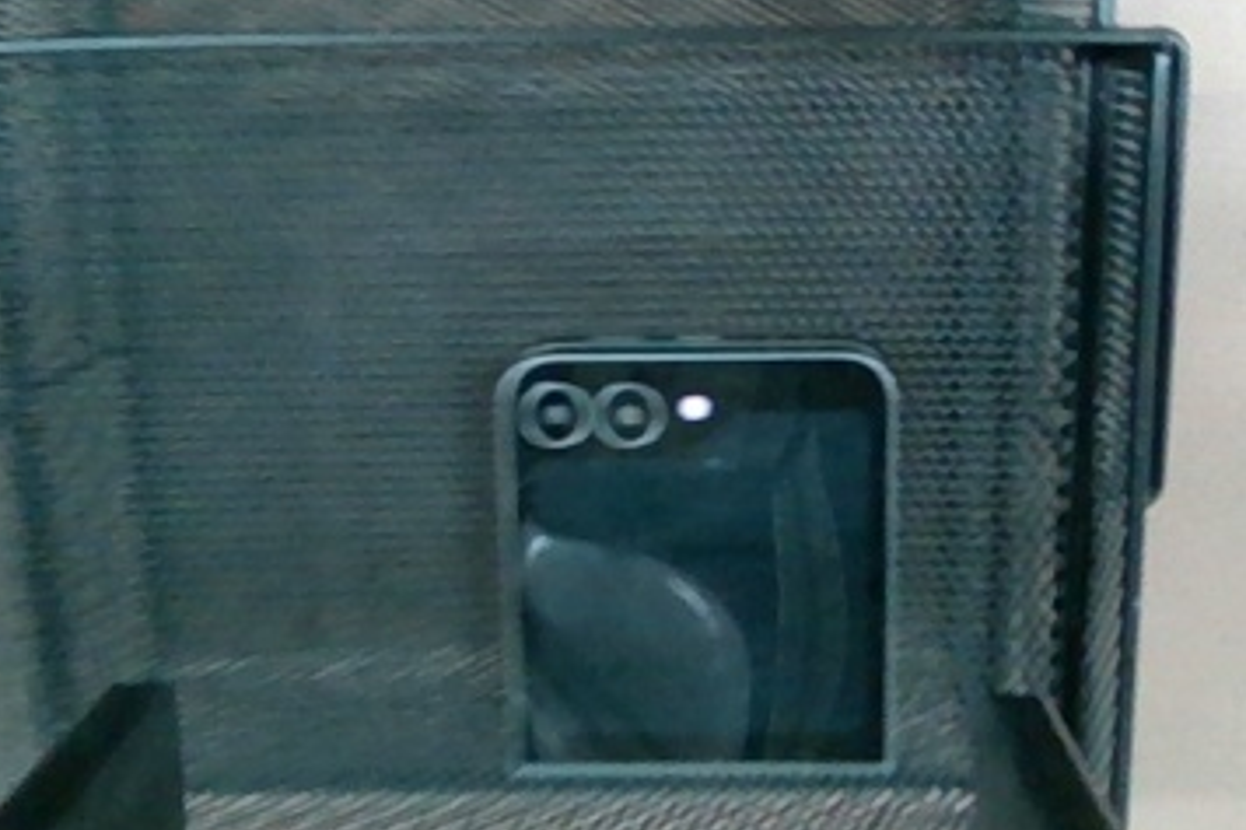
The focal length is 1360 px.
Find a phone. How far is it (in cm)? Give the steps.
Position in the image: (698, 492)
Edge pixels: (696, 344), (696, 765)
Size in pixels = 765 - 344 = 421 px
Real size ≈ 8.1 cm
Depth = focal length * real size / size in pixels = 1360 * 8.1 / 421 = 26.2 cm
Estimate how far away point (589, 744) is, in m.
0.259
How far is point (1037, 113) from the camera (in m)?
0.276
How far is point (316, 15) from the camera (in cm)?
37.1
